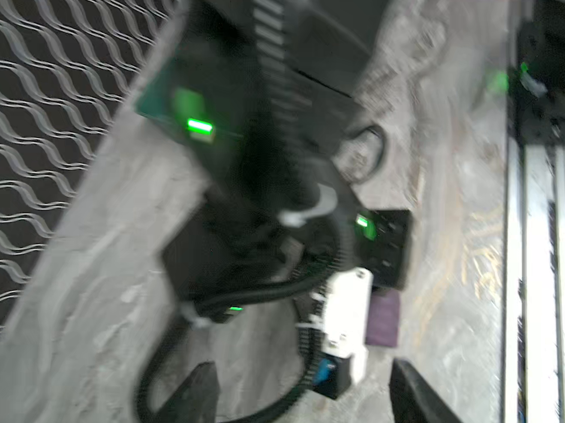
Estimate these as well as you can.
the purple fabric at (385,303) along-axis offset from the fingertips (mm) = 172
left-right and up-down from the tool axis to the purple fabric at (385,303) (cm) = 8.7 right, 12.6 down
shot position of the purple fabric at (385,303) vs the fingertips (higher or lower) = higher
